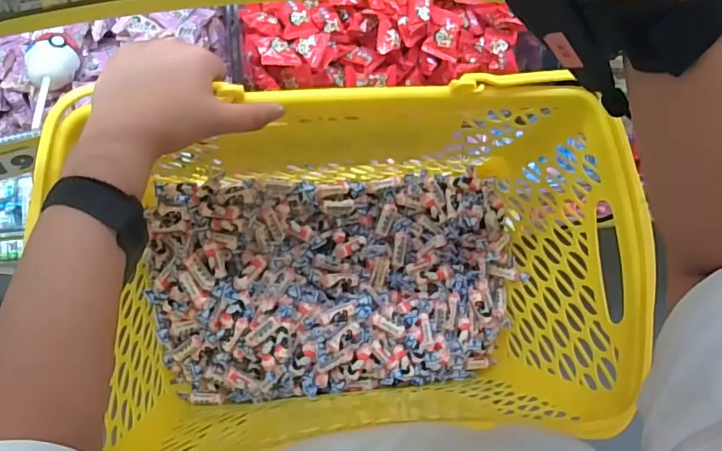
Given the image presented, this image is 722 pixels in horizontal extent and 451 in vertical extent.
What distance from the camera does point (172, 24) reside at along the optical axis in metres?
0.426

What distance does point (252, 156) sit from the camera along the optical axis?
480mm

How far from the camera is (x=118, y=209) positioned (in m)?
0.314

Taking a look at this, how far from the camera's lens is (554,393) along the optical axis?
510mm

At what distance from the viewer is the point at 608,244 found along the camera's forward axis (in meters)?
0.476

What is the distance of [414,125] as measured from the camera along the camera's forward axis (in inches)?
18.15

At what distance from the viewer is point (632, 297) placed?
444 millimetres

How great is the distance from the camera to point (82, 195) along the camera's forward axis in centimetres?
30.6

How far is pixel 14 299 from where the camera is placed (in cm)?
26.2
